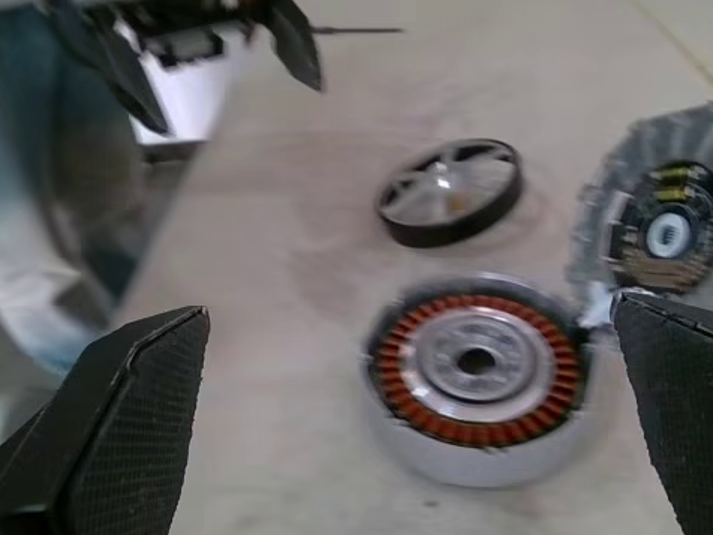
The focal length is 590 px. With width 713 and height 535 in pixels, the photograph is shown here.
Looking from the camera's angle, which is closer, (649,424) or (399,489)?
(649,424)

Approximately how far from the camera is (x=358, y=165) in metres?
0.416

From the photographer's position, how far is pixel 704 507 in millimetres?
74

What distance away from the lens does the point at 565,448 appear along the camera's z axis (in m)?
0.208

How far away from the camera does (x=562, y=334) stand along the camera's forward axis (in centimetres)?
24.0

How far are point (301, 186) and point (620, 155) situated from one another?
22.2 cm

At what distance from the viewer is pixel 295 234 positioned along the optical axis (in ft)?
1.191

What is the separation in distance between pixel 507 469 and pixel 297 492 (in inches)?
3.22

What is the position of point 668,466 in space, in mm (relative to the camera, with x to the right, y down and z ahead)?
(45, 29, 83)

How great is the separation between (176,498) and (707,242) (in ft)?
0.608

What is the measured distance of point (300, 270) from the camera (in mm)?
336

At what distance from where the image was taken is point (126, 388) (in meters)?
0.069

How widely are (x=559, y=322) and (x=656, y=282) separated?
0.045m

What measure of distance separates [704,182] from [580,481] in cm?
11.5

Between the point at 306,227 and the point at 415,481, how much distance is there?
18.8cm

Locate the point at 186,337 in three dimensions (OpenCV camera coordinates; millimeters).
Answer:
(-25, 11, 88)

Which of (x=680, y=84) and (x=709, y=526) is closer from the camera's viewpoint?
(x=709, y=526)

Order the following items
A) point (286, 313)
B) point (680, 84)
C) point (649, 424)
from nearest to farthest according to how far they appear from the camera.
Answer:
point (649, 424)
point (286, 313)
point (680, 84)

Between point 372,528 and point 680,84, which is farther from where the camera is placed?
point 680,84

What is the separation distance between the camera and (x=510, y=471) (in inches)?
8.08

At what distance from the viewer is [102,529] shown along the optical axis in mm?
62

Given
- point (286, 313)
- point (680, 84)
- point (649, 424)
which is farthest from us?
point (680, 84)

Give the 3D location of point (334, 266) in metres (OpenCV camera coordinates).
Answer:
(-0.012, 0.000, 0.335)
